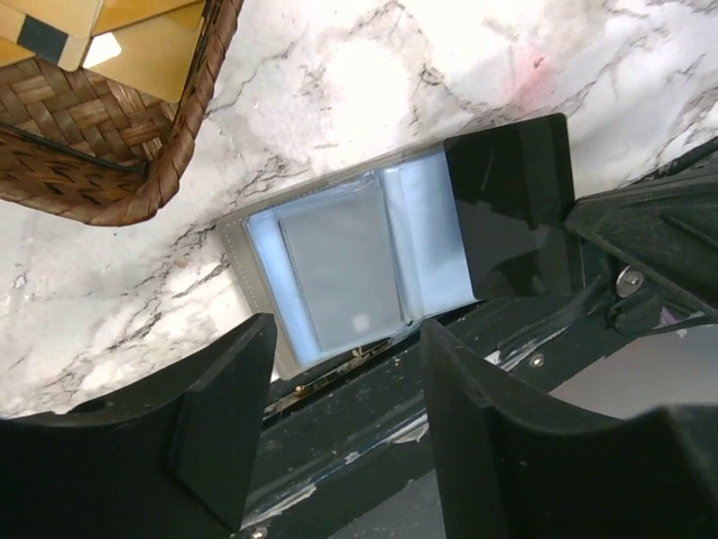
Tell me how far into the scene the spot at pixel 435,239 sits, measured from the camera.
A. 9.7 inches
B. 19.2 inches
A.
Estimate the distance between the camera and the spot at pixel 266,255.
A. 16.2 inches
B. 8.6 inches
B.
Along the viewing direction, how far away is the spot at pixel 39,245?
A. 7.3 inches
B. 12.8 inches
A.
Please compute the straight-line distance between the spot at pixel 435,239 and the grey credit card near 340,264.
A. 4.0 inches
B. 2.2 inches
B.
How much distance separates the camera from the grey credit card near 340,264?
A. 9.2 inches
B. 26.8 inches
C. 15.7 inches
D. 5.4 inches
A.
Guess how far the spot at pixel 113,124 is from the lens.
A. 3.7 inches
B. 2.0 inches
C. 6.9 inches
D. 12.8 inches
C.
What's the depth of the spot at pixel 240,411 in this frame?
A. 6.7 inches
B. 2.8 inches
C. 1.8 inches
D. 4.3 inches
D.
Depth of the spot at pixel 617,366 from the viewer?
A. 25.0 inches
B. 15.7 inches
B.
